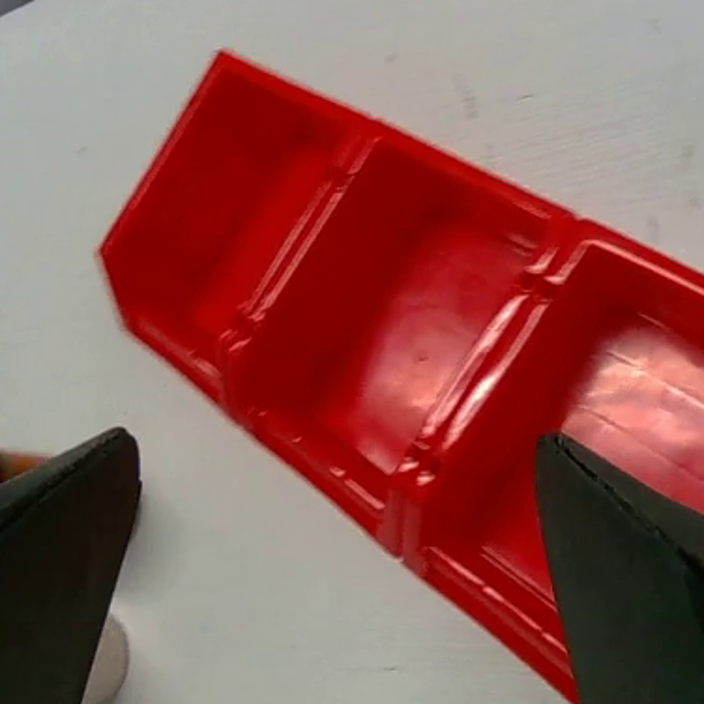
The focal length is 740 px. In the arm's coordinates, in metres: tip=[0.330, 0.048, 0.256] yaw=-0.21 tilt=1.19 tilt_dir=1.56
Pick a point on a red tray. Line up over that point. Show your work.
Red tray: pixel (414, 306)
Where the gripper would land: (572, 512)
Error right in the picture ≈ -0.080 m
Error up in the picture ≈ 0.117 m
Picture right, in the arm's axes = (cos(yaw), sin(yaw)) = (cos(-0.21), sin(-0.21)) = (0.978, -0.208)
Picture up, in the arm's axes = (-sin(yaw), cos(yaw)) = (0.208, 0.978)
Move = error right · picture right + error up · picture up = -0.080 · (0.978, -0.208) + 0.117 · (0.208, 0.978) = (-0.054, 0.131) m
Goal = tip + move = (0.330, 0.048) + (-0.054, 0.131) = (0.276, 0.179) m
Distance to move = √((-0.054)² + 0.131²) = 0.142 m
Lined up to begin with (within 0.02 m)? 0.142 ≥ 0.02, so no
